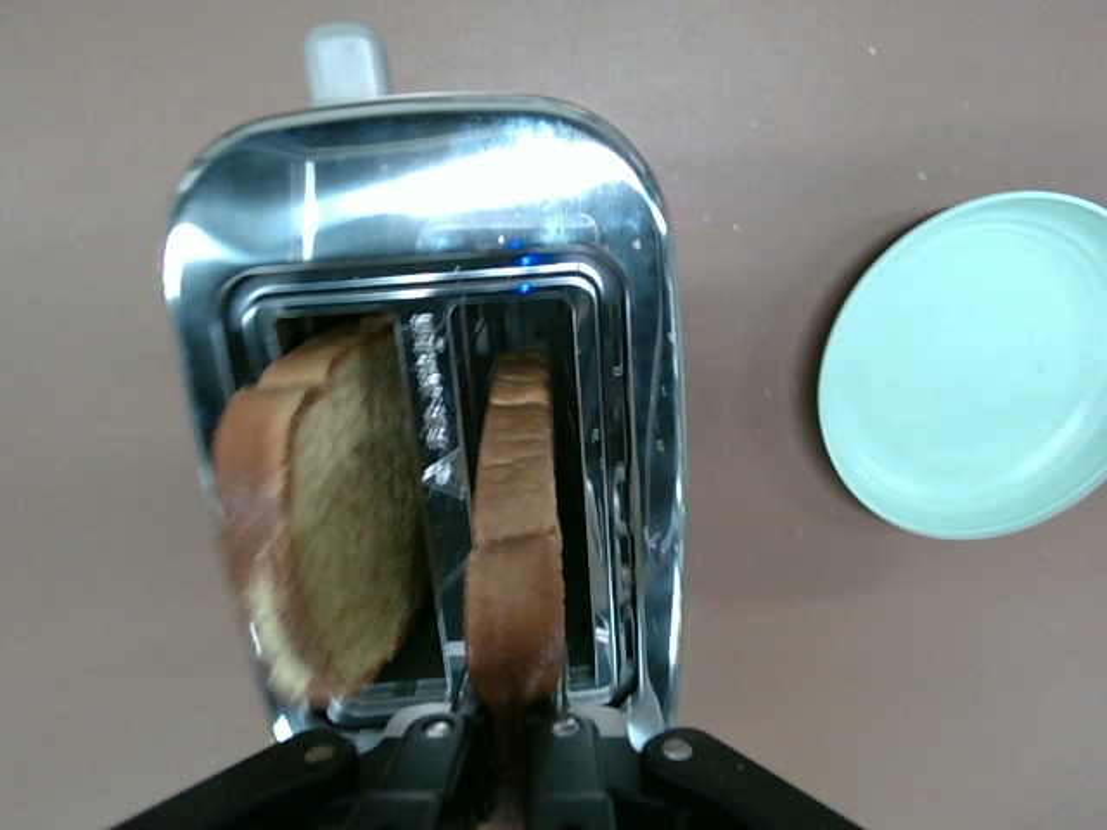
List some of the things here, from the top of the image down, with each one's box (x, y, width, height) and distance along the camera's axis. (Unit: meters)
silver metal toaster: [163, 95, 522, 650]; 0.183 m
mint green plate: [818, 192, 289, 348]; 0.392 m

